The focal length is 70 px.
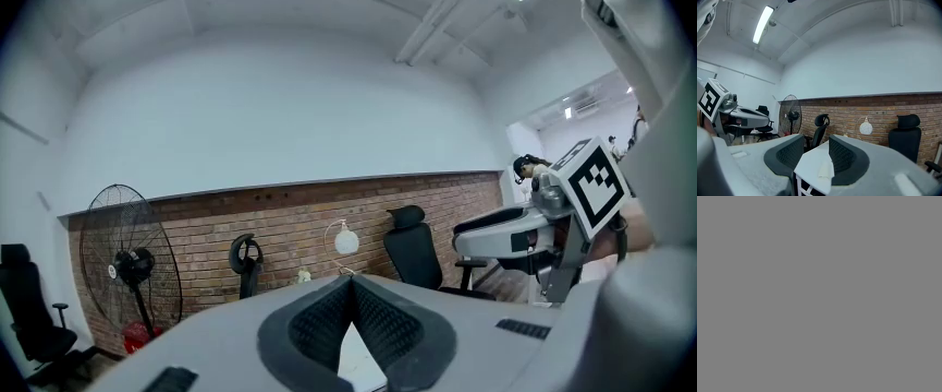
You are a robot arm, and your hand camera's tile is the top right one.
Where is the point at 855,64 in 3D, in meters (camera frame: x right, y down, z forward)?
(0.563, -0.522, 0.954)

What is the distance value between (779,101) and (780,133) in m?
1.219

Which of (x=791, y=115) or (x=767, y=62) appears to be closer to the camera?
(x=791, y=115)

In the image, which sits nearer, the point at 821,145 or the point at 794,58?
the point at 821,145

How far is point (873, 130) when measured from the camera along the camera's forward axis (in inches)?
29.21

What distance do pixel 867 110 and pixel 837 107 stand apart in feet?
1.568

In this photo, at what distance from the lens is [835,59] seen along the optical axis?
119.6cm

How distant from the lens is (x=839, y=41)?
1235 millimetres

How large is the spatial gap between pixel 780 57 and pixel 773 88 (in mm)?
1298

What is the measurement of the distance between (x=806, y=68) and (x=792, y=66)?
978 millimetres

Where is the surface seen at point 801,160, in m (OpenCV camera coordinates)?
(-0.147, 0.518, 0.427)

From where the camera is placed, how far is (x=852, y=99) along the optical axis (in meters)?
1.019

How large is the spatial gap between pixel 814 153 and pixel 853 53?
1.539m

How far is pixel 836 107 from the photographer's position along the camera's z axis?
3.789ft

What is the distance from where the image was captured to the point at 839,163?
0.064 m

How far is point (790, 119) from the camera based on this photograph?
1.199 metres

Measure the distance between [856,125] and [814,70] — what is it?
1.338m

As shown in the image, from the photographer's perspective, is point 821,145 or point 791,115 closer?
point 821,145

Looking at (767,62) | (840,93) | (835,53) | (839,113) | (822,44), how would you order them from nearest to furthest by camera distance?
(840,93), (839,113), (835,53), (822,44), (767,62)

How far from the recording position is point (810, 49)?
6.015ft

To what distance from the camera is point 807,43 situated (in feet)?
5.765

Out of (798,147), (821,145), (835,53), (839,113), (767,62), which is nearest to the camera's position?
(798,147)

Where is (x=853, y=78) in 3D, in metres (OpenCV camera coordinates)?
(0.498, -0.286, 0.942)
